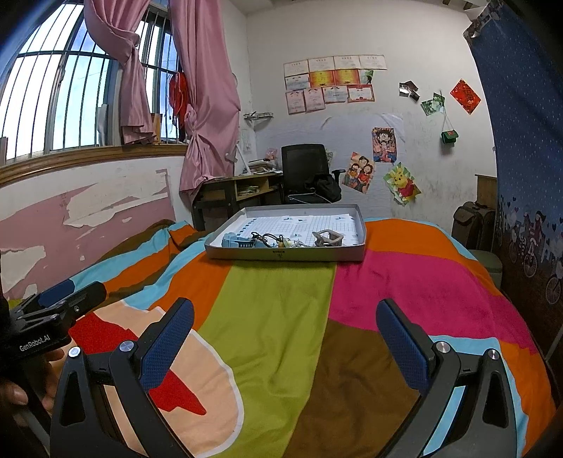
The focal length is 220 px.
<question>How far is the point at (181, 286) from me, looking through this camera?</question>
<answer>42.6 centimetres</answer>
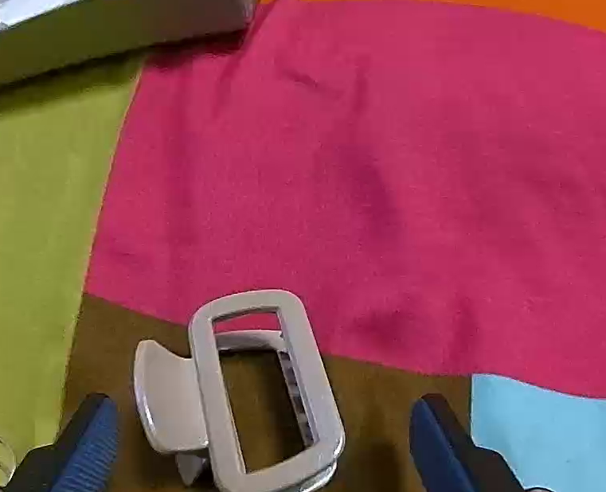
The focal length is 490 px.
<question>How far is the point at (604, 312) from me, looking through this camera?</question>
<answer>14.1 centimetres</answer>
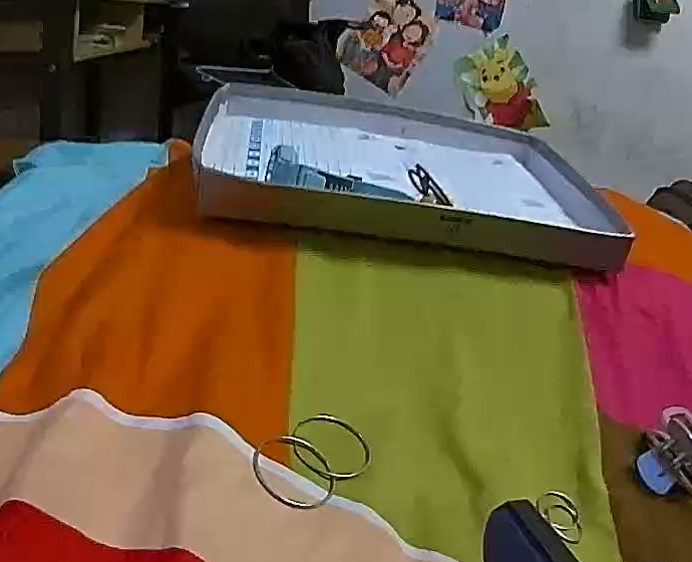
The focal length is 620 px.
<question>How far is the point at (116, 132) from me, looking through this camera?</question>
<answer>225.3 centimetres</answer>
